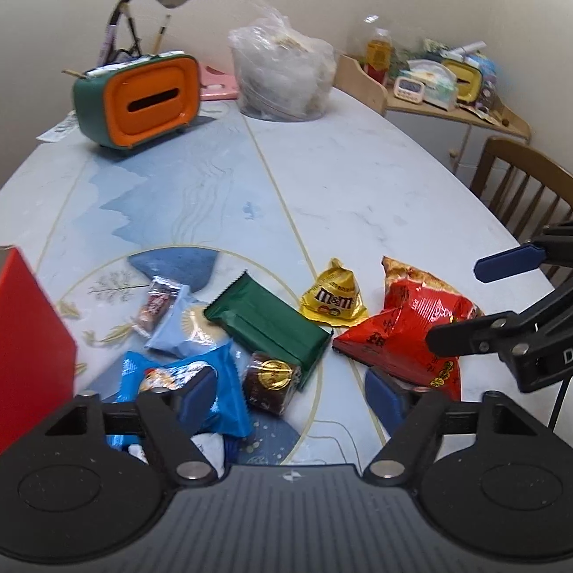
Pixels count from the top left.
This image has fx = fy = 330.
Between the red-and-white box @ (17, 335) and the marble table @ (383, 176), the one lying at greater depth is the marble table.
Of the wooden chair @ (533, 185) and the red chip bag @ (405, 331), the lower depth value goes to the red chip bag.
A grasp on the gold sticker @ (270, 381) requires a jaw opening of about 2 cm.
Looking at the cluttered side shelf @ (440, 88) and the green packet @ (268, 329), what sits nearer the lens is the green packet.
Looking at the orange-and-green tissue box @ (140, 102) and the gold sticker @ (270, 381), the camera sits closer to the gold sticker.
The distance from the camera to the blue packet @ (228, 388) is 19 cm.
